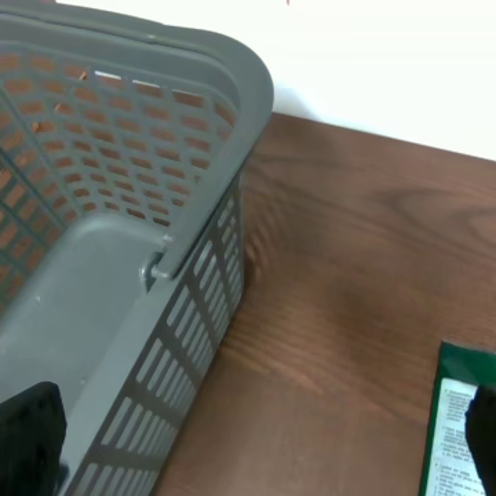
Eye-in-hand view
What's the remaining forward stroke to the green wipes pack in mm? 275
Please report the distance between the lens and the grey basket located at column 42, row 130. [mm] 441
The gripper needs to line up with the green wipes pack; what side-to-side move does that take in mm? right 206
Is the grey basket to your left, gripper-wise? yep
